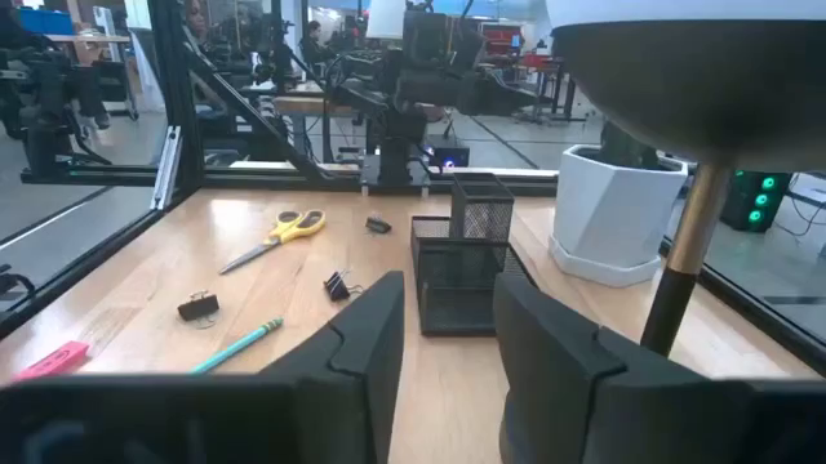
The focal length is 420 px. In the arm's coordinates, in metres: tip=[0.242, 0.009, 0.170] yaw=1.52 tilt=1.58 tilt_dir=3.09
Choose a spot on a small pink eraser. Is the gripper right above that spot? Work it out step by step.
Small pink eraser: pixel (67, 356)
Spot straight below the gripper: below the image
Offset right in the image ~ -0.280 m
Offset up in the image ~ 0.179 m
Image right, in the arm's axes = (cos(yaw), sin(yaw)) = (cos(1.52), sin(1.52)) = (0.051, 0.999)
Image up, in the arm's axes = (-sin(yaw), cos(yaw)) = (-0.999, 0.051)
Move = offset right * image right + offset up * image up = -0.280 * (0.051, 0.999) + 0.179 * (-0.999, 0.051) = (-0.193, -0.271) m
New position = tip + move = (0.242, 0.009) + (-0.193, -0.271) = (0.049, -0.262) m
Length of the move = sqrt((-0.193)**2 + (-0.271)**2) = 0.333 m
Lined up (within 0.02 m)? 0.333 >= 0.02, so no
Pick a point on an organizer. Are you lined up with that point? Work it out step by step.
Organizer: pixel (457, 263)
Spot straight below the gripper: below the image
Offset right in the image ~ 0.045 m
Offset up in the image ~ 0.329 m
Image right, in the arm's axes = (cos(yaw), sin(yaw)) = (cos(1.52), sin(1.52)) = (0.051, 0.999)
Image up, in the arm's axes = (-sin(yaw), cos(yaw)) = (-0.999, 0.051)
Move = offset right * image right + offset up * image up = 0.045 * (0.051, 0.999) + 0.329 * (-0.999, 0.051) = (-0.326, 0.062) m
New position = tip + move = (0.242, 0.009) + (-0.326, 0.062) = (-0.084, 0.071) m
Length of the move = sqrt((-0.326)**2 + 0.062**2) = 0.332 m
Lined up (within 0.02 m)? 0.332 >= 0.02, so no
